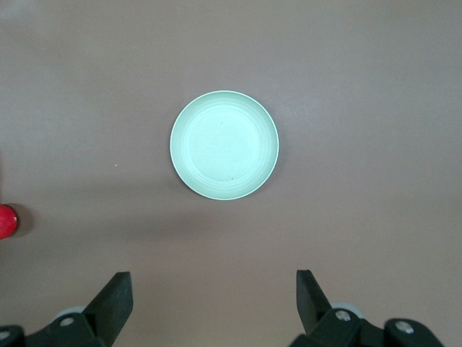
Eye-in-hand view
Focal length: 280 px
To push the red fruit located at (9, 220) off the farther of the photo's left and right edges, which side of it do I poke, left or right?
left
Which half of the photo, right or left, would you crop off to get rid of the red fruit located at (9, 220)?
left
